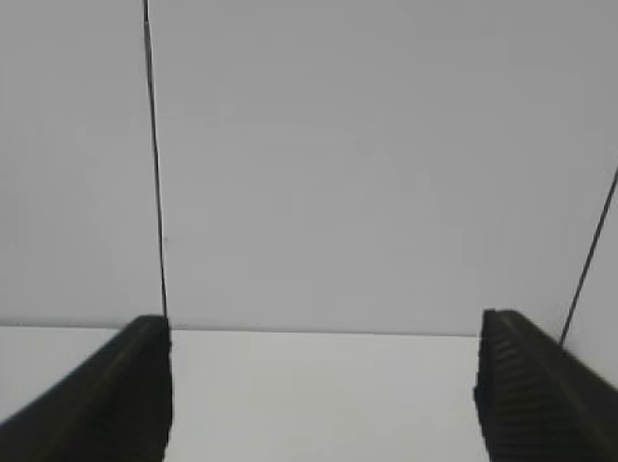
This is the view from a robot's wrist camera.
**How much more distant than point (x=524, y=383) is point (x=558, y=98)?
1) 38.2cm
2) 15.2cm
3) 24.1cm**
1

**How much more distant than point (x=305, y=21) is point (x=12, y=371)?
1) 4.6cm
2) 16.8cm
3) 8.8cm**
3

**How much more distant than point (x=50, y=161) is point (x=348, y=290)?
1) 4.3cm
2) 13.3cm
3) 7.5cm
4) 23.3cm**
3

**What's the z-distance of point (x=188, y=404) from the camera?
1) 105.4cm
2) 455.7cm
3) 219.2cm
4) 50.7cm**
4

